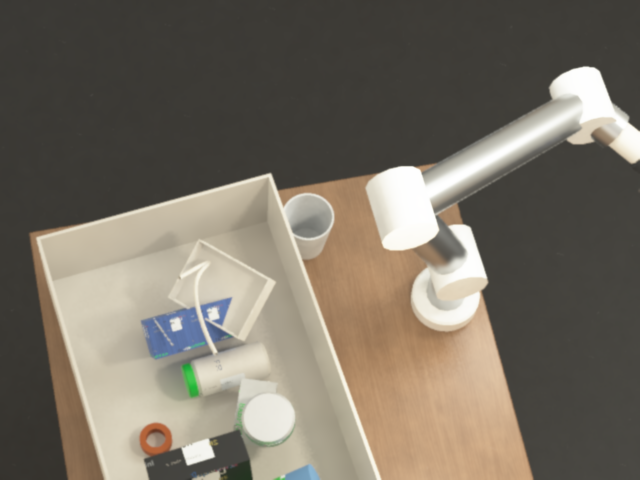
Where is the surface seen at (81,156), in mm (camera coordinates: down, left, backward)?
(-188, 536, -3923)

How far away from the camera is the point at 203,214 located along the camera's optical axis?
294.8 centimetres

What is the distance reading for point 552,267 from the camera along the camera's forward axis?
3.851m

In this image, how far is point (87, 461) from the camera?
2.853m

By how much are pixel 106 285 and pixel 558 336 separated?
1193 millimetres

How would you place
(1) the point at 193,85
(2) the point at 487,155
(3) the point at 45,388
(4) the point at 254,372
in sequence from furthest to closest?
(1) the point at 193,85 > (3) the point at 45,388 > (4) the point at 254,372 > (2) the point at 487,155

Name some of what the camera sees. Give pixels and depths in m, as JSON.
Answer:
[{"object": "jar", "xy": [226, 369], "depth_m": 2.864}]

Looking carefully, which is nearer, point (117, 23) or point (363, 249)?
point (363, 249)

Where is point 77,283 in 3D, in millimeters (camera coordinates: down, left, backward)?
(74, 415, -2986)

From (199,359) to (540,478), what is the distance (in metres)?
1.049

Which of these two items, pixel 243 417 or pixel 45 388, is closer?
pixel 243 417

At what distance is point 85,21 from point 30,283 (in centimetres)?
67.7

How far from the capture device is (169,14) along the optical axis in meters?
4.096

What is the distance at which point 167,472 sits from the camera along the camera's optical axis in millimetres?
2622

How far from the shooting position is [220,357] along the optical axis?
287.4 centimetres

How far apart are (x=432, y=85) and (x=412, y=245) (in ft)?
4.780

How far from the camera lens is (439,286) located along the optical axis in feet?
9.257

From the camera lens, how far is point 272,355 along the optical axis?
9.657 ft
